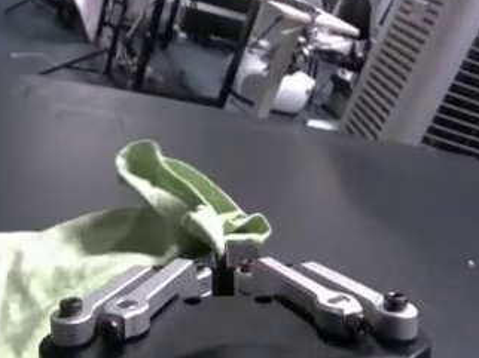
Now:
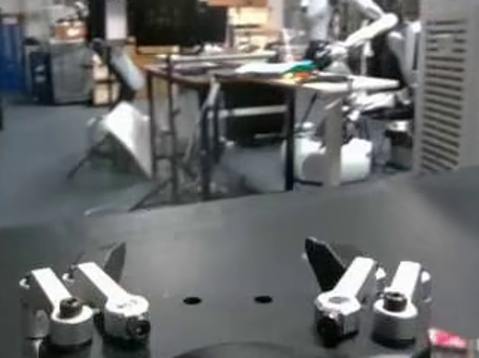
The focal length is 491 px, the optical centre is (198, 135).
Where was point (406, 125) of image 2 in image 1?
[352, 76]
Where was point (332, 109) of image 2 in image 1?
[288, 35]
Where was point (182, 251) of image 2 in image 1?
[50, 133]
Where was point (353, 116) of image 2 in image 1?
[306, 50]
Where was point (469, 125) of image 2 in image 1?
[406, 98]
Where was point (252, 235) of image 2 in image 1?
[135, 139]
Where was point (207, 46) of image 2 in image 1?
out of view
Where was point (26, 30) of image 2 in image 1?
out of view
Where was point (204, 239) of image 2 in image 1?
[81, 128]
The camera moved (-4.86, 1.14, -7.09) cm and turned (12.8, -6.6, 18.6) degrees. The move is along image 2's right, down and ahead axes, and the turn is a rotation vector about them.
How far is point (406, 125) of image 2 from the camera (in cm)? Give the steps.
In image 1: (352, 76)
Lens distortion: small
With the camera's turn undone = (352, 76) rotated by (-12.8, 6.6, -18.6) degrees = (403, 127)
Shift in x = 403 - 406 = -3 px, too small to triangulate
Estimated depth ≈ 329.6 cm
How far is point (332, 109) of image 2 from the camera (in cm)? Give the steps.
In image 1: (288, 35)
Lens distortion: small
With the camera's turn undone = (288, 35) rotated by (-12.8, 6.6, -18.6) degrees = (325, 111)
Shift in x = 325 - 332 = -7 px, too small to triangulate
Estimated depth ≈ 185.2 cm
